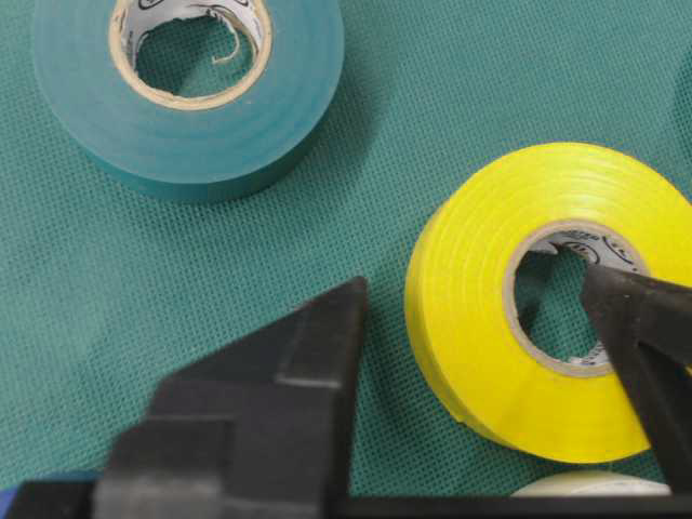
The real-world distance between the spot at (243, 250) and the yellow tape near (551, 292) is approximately 0.080 meters.
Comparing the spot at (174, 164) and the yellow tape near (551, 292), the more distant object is the yellow tape near (551, 292).
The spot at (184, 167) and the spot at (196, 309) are 0.036 meters apart.
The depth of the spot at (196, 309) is 0.170 meters.
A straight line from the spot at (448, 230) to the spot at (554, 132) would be 0.052 meters long.
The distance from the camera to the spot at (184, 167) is 0.155 meters.
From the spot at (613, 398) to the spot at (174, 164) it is 0.112 meters.
